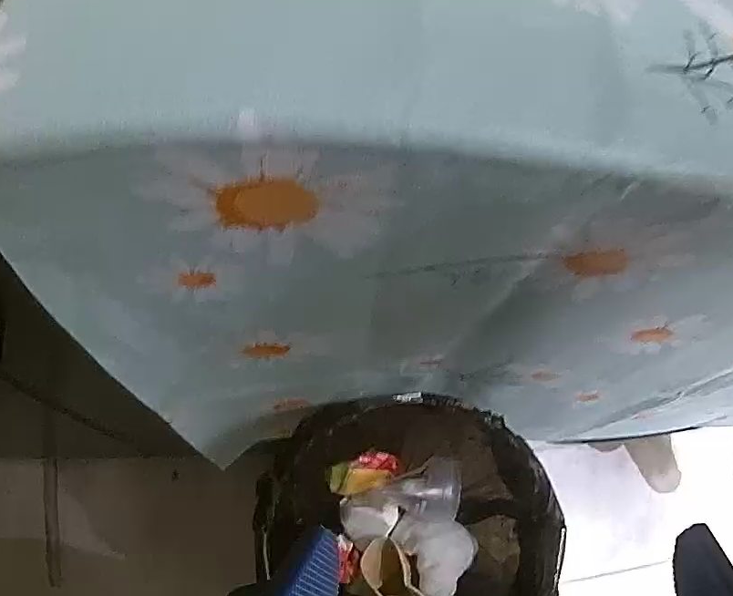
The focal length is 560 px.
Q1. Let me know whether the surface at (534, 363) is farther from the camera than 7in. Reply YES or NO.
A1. YES

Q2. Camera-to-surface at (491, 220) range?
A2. 6in

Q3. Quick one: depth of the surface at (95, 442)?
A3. 34in

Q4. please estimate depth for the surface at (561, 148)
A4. 5in

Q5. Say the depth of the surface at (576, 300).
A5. 8in

